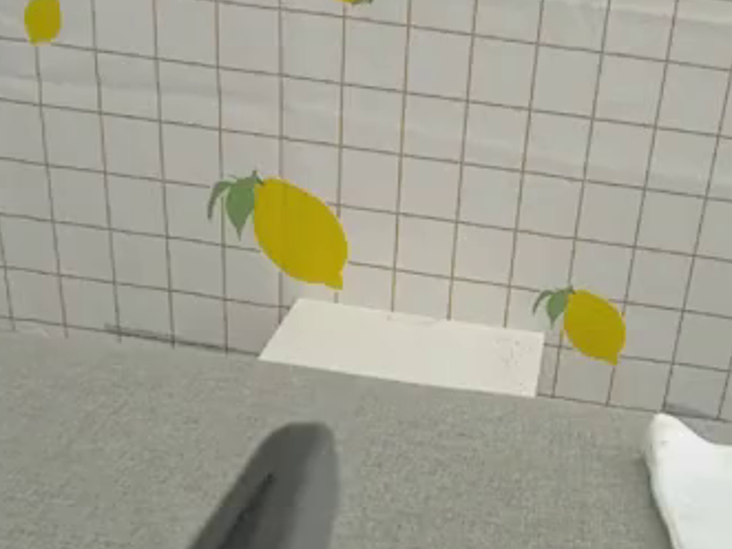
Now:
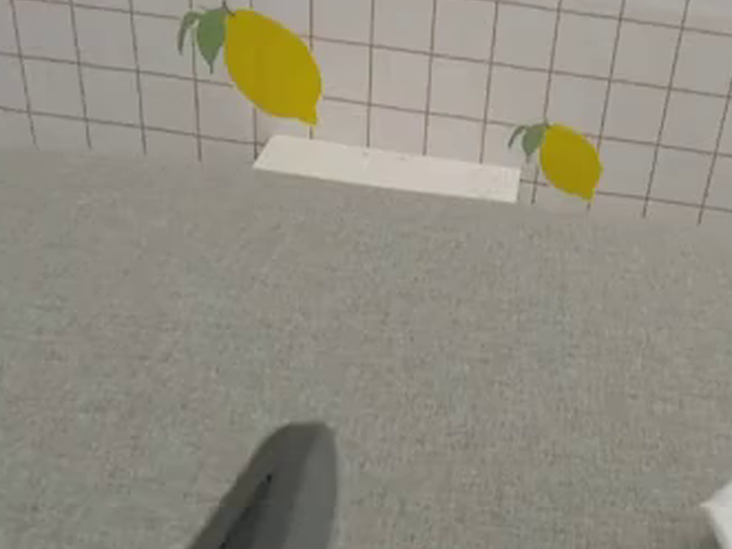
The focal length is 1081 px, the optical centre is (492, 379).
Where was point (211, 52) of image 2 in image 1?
[240, 219]
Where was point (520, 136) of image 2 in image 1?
[545, 301]
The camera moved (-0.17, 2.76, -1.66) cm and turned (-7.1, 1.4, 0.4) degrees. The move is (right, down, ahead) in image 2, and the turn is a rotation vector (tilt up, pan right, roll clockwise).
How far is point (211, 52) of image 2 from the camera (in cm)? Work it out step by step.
Same point in image 1: (240, 219)
Lens distortion: small
Without the rotation = (240, 219) rotated by (7.1, -1.4, -0.4) degrees = (203, 79)
Parallax in y = 79 - 52 = 27 px
Pixels from centre = 79 - 379 = -300 px
Depth = (focal length · move down - pixels from centre · move ahead) / parallax = (1081 · 2.76 - (-300) · (-1.66)) / 27 = (2983.56 - 498) / 27 = 2485.56 / 27 = 92.1 cm
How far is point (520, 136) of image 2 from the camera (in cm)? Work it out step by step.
Same point in image 1: (545, 301)
Lens distortion: small
Without the rotation = (545, 301) rotated by (7.1, -1.4, -0.4) degrees = (518, 164)
Parallax in y = 164 - 136 = 28 px
Pixels from centre = 164 - 379 = -215 px
Depth = (focal length · move down - pixels from centre · move ahead) / parallax = (1081 · 2.76 - (-215) · (-1.66)) / 28 = (2983.56 - 356.9) / 28 = 2626.66 / 28 = 93.8 cm
